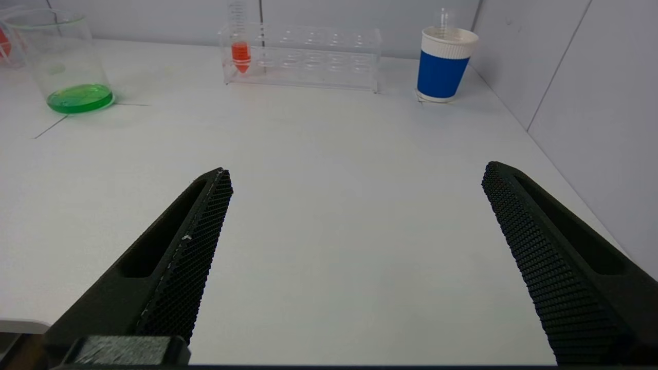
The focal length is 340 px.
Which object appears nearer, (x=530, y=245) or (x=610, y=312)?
(x=610, y=312)

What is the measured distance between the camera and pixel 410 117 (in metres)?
0.460

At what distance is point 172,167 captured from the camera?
346 millimetres

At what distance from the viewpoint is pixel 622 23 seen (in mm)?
307

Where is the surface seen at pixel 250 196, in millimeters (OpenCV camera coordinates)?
(-77, 7, 318)

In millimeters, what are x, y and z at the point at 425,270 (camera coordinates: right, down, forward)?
(74, 63, 262)

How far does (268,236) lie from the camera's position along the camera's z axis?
28.0 cm

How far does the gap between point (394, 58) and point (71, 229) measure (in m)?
0.584

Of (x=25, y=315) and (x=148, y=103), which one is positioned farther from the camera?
(x=148, y=103)

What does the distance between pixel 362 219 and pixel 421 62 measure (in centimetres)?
29.3

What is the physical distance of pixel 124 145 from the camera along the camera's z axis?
373 millimetres

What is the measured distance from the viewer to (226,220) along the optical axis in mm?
289

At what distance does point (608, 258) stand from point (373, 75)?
0.493m

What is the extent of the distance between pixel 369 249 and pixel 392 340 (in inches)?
3.02

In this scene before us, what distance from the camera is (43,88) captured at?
0.400m

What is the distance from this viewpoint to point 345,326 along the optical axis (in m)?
0.222

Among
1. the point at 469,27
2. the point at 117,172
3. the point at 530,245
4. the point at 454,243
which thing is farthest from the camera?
the point at 469,27

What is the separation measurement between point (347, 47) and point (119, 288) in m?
0.660

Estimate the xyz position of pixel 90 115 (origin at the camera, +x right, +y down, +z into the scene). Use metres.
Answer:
(-0.305, -0.093, 0.419)

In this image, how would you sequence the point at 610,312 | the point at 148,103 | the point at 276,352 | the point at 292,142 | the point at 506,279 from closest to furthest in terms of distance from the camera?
the point at 610,312, the point at 276,352, the point at 506,279, the point at 292,142, the point at 148,103

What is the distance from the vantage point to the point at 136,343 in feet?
0.200

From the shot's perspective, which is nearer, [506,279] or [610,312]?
[610,312]

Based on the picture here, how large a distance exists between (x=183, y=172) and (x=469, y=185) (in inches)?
11.60
